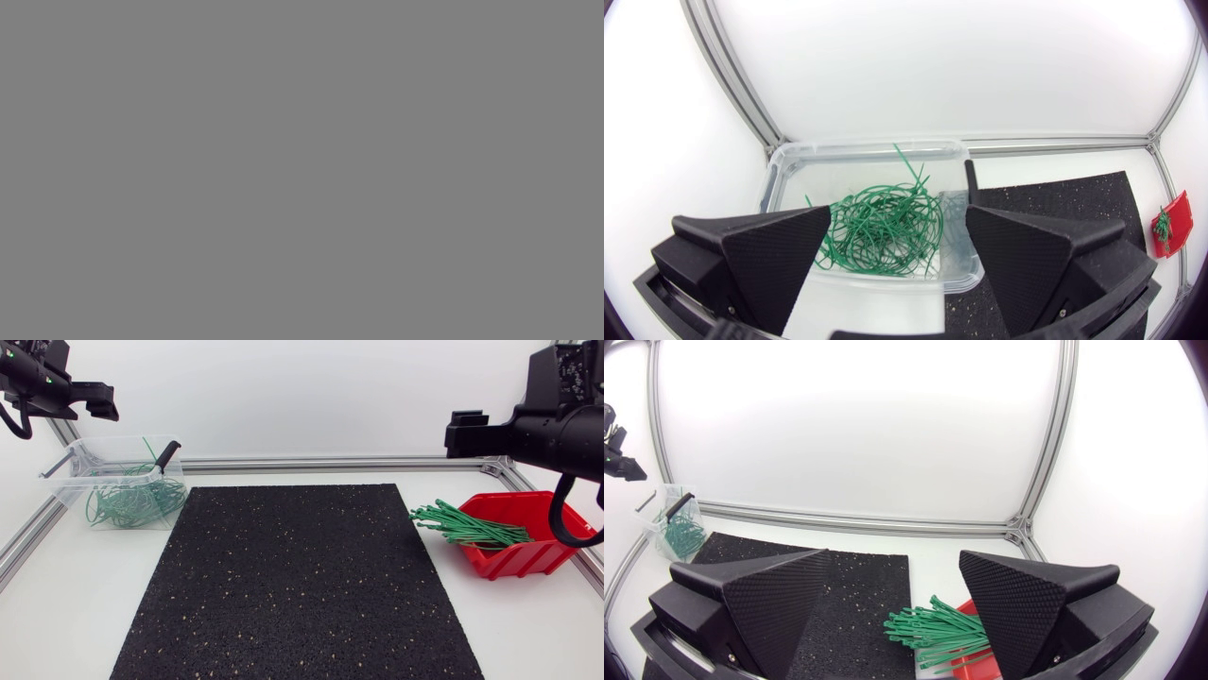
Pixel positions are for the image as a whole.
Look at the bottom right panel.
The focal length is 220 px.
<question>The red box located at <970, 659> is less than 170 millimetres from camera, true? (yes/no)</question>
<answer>no</answer>
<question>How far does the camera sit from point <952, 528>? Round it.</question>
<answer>Point <952, 528> sits about 58 centimetres away.</answer>
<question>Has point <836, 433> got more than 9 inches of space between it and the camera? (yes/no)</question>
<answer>yes</answer>
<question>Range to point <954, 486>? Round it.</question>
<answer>56 centimetres from the camera.</answer>
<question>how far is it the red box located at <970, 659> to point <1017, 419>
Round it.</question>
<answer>Roughly 54 centimetres in a straight line.</answer>
